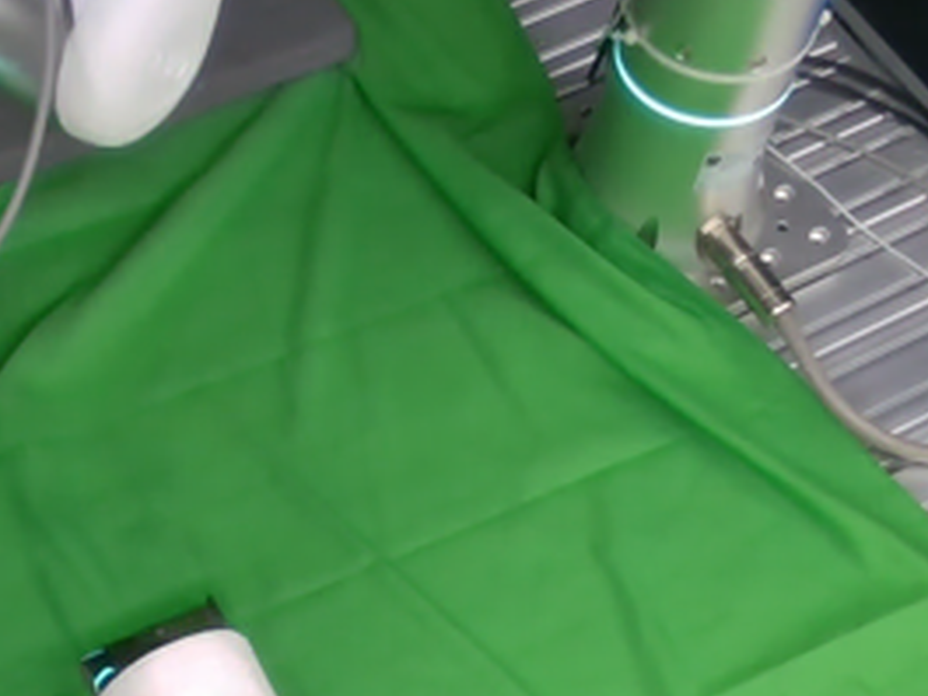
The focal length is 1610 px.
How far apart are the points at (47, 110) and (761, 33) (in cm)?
51.2
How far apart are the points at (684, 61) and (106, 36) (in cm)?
49.7
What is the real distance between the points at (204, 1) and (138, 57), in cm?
4.5
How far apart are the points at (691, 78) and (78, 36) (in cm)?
51.4
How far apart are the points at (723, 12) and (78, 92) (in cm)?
48.4
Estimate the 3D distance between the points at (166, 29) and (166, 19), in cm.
0.5
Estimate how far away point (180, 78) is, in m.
0.734
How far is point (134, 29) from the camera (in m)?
0.684
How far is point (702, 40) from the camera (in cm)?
102.1
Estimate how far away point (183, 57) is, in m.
0.724
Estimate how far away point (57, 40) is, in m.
0.688
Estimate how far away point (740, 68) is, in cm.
103.8
